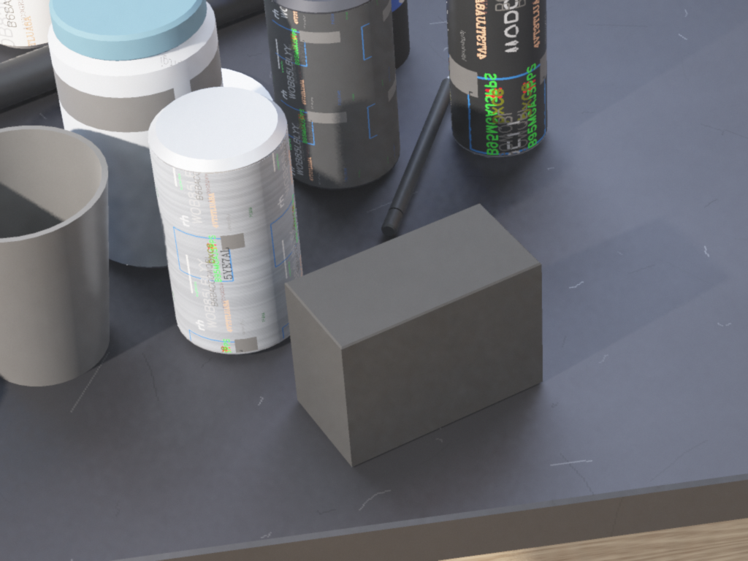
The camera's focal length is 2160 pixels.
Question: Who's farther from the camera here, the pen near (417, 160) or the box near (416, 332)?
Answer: The pen

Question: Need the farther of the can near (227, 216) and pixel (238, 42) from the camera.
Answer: Pixel (238, 42)

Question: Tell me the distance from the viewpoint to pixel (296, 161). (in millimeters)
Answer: Around 1165 millimeters

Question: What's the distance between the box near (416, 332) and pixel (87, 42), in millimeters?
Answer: Around 217 millimeters

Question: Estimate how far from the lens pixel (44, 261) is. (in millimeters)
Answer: Around 1004 millimeters

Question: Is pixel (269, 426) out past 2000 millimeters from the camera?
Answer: No

